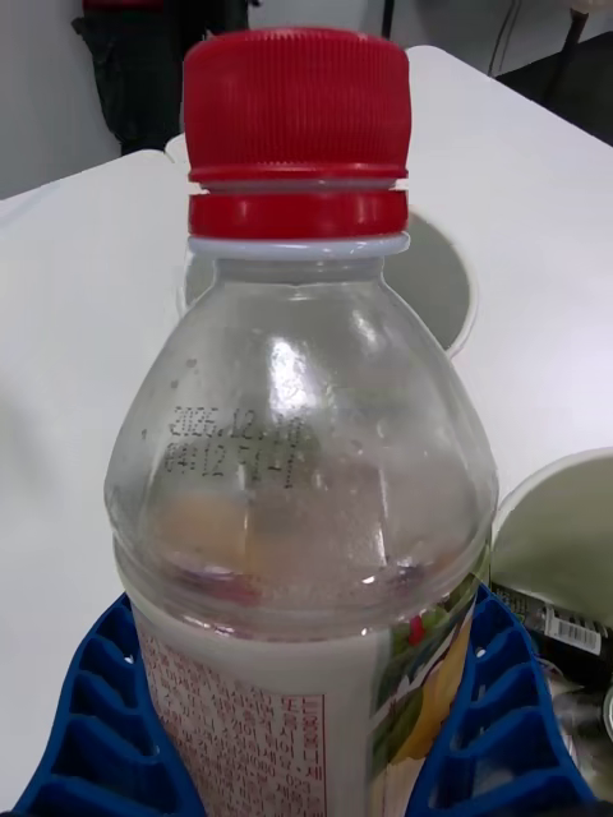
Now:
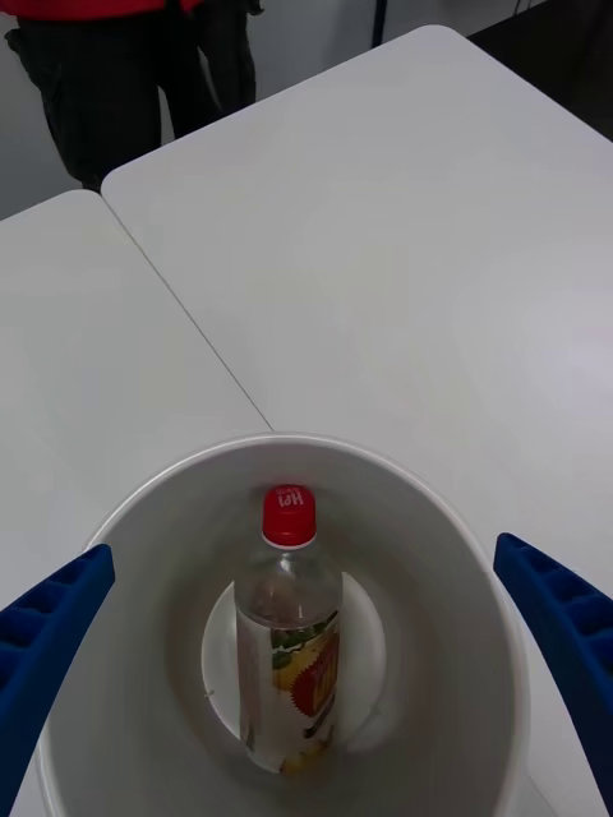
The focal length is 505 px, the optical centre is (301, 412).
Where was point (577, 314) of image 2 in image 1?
[536, 229]
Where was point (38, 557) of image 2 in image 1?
[117, 380]
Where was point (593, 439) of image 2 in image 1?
[549, 307]
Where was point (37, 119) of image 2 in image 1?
[92, 138]
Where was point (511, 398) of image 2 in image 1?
[485, 281]
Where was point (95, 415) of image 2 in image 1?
[160, 291]
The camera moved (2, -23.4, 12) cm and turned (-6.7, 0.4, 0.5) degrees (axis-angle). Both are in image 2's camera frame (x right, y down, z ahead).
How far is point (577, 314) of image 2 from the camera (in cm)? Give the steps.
In image 1: (536, 229)
Lens distortion: small
Without the rotation = (536, 229) rotated by (6.7, -0.4, -0.5) degrees = (542, 157)
Parallax in y = 157 − 314 = -157 px
Pixels from centre = 157 − 412 = -255 px
Depth = (focal length × move down − pixels from centre × move ahead) / parallax = (505 × (-23.4) − (-255) × 12) / (-157) = (-11817 − (-3060)) / (-157) = -8757 / (-157) = 55.8 cm
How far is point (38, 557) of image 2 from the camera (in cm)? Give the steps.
In image 1: (117, 380)
Lens distortion: small
Without the rotation = (117, 380) rotated by (6.7, -0.4, -0.5) degrees = (110, 321)
Parallax in y = 321 − 557 = -236 px
Pixels from centre = 321 − 412 = -91 px
Depth = (focal length × move down − pixels from centre × move ahead) / parallax = (505 × (-23.4) − (-91) × 12) / (-236) = (-11817 − (-1092)) / (-236) = -10725 / (-236) = 45.4 cm
